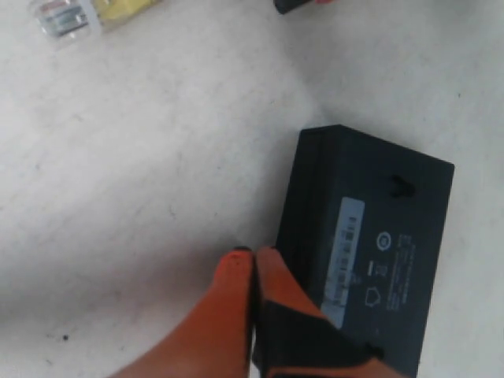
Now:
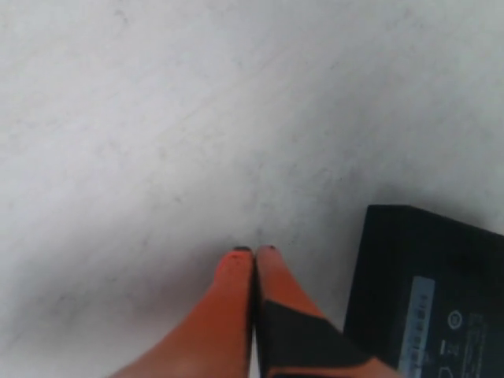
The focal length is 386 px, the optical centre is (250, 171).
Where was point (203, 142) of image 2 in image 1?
[108, 52]
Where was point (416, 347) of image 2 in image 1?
[344, 268]
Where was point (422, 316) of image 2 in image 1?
[350, 238]
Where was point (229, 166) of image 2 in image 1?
[142, 82]
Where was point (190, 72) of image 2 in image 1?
out of view
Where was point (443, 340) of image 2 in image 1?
[371, 261]
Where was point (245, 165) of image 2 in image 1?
[161, 82]
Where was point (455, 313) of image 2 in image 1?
[384, 234]
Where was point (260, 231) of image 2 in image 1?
[181, 157]
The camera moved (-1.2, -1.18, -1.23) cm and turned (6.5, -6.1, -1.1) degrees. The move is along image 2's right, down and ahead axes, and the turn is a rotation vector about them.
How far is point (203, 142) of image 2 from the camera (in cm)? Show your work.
Same point in image 1: (108, 52)
Lens distortion: small
With the camera's turn undone = (108, 52) rotated by (-6.5, 6.1, 1.1) degrees = (158, 99)
Parallax in x = 158 - 203 = -45 px
Pixels from centre = 158 - 250 = -92 px
Depth = (focal length * move right - pixels from centre * move ahead) / parallax = (386 * (-1.2) - (-92) * (-1.23)) / (-45) = (-463.2 - 113.16) / (-45) = -576.36 / (-45) = 12.8 cm
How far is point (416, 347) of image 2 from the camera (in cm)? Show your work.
Same point in image 1: (344, 268)
Lens distortion: small
With the camera's turn undone = (344, 268) rotated by (-6.5, 6.1, 1.1) degrees = (391, 323)
Parallax in x = 391 - 416 = -25 px
Pixels from centre = 391 - 250 = 141 px
Depth = (focal length * move right - pixels from centre * move ahead) / parallax = (386 * (-1.2) - 141 * (-1.23)) / (-25) = (-463.2 - (-173.43)) / (-25) = -289.77 / (-25) = 11.6 cm
